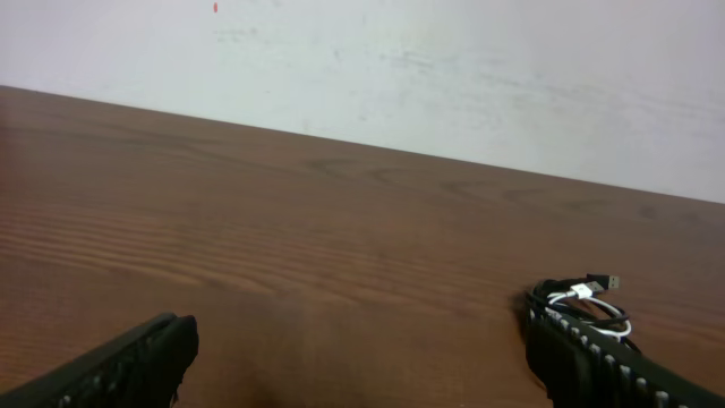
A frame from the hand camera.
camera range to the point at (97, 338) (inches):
10.0
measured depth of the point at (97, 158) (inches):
17.5
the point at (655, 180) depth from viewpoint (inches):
25.1
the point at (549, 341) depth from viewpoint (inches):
3.6
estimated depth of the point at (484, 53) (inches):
20.9
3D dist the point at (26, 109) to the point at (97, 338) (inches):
18.0
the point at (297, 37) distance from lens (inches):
20.5
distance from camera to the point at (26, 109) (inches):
20.4
